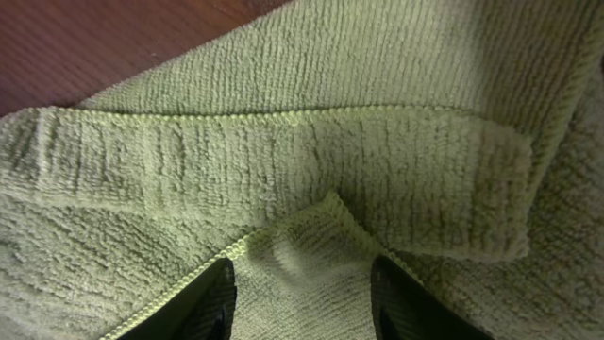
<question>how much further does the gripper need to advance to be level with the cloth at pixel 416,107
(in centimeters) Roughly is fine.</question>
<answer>Roughly 1 cm.</answer>
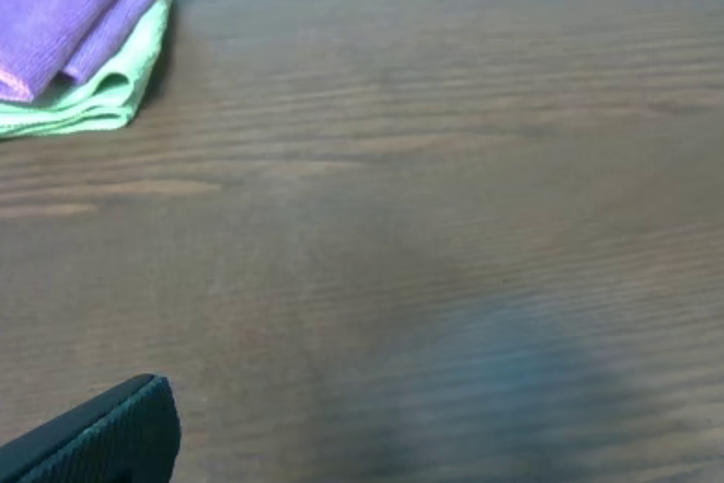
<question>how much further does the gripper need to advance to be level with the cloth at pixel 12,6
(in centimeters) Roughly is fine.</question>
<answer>Roughly 27 cm.</answer>
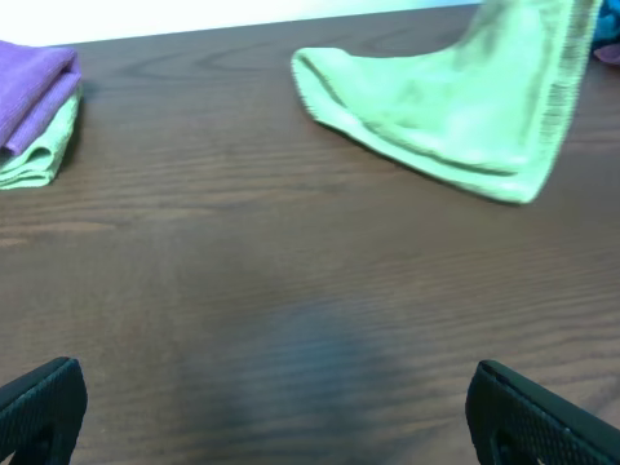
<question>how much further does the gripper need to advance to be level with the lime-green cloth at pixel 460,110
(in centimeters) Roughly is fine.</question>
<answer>Roughly 28 cm.</answer>
